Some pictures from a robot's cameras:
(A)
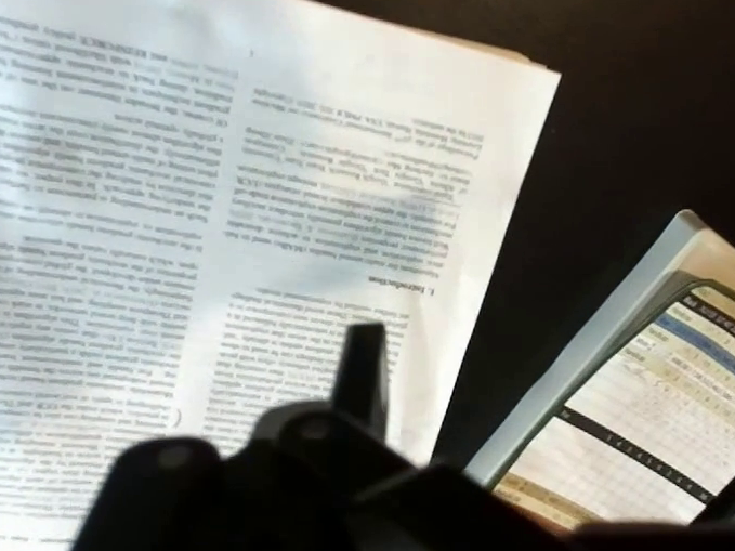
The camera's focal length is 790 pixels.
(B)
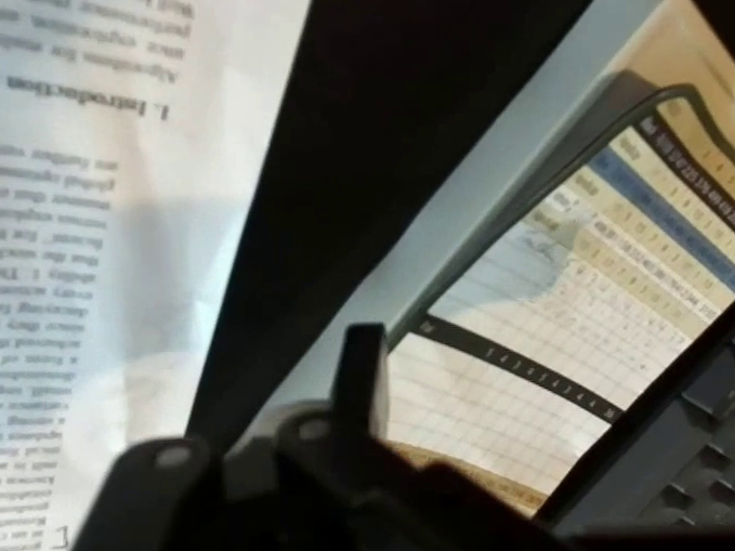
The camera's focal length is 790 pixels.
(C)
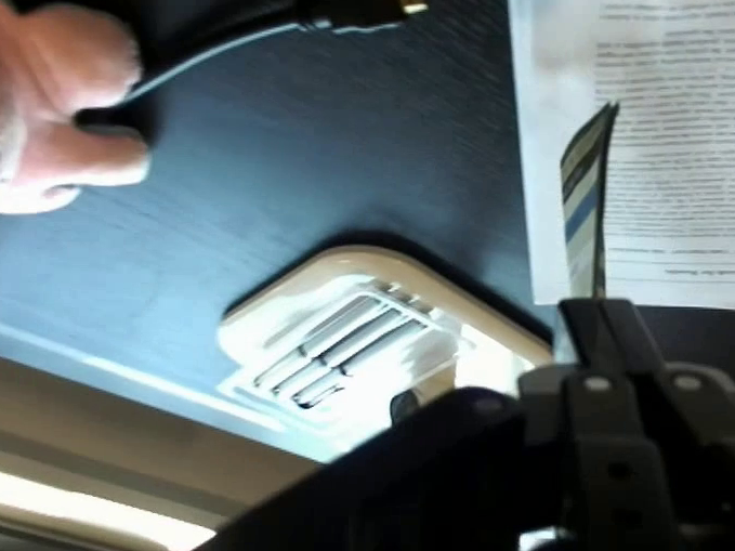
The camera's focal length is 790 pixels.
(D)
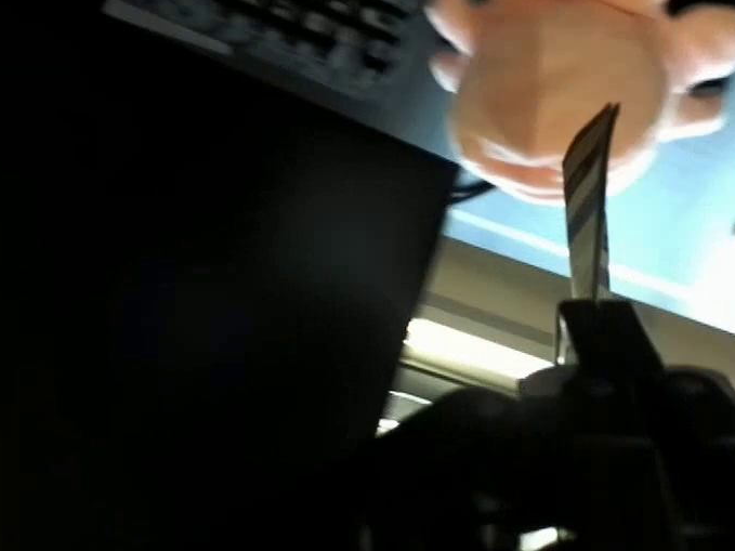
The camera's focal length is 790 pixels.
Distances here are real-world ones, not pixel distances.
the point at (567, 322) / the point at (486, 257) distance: 60 cm
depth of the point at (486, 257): 75 cm
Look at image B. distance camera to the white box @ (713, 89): 19 cm
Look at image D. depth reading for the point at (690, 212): 55 cm
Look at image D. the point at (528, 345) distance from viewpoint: 73 cm
